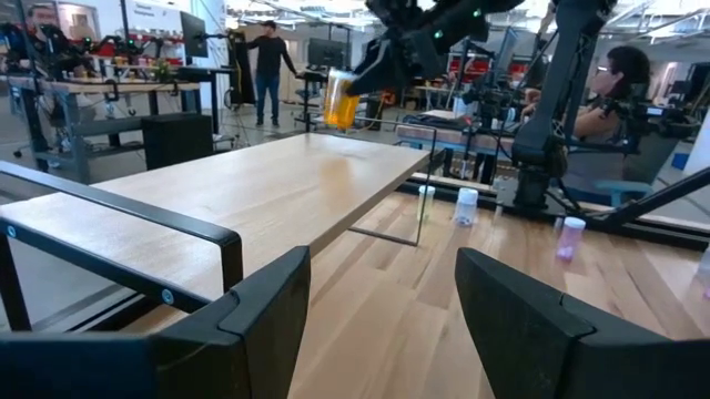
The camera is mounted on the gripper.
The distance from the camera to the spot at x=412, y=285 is 44.5 centimeters.
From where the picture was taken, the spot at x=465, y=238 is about 58.3 centimeters away.
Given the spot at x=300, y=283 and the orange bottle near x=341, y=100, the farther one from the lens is the orange bottle near x=341, y=100.
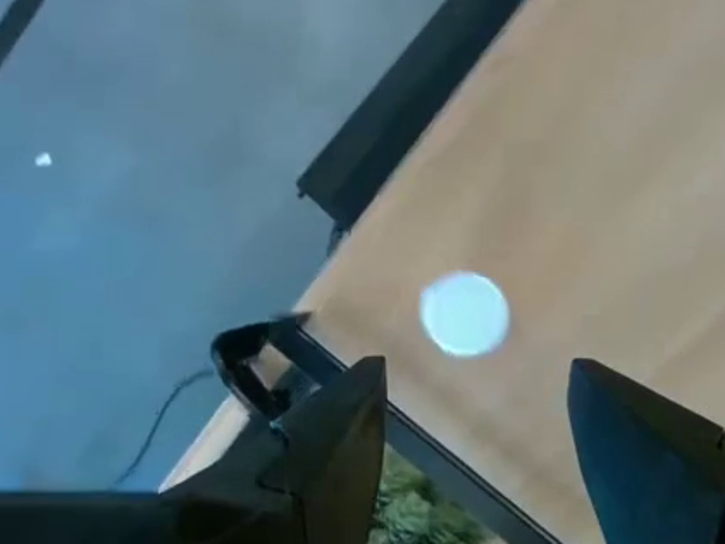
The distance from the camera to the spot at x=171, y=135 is 125.5 centimeters.
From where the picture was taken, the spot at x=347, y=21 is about 106.4 centimeters away.
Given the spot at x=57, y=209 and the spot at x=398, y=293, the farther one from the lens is the spot at x=57, y=209.
